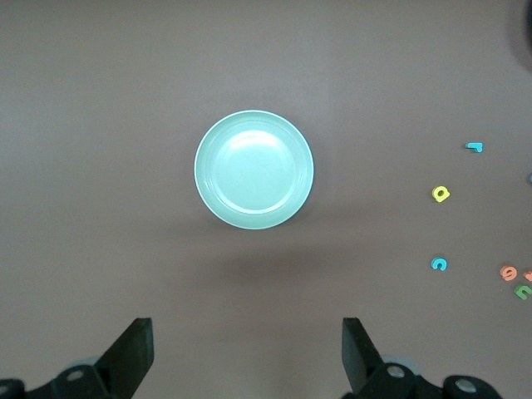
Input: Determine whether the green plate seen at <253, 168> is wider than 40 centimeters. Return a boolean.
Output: False
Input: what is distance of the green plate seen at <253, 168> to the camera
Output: 55.1 centimeters.
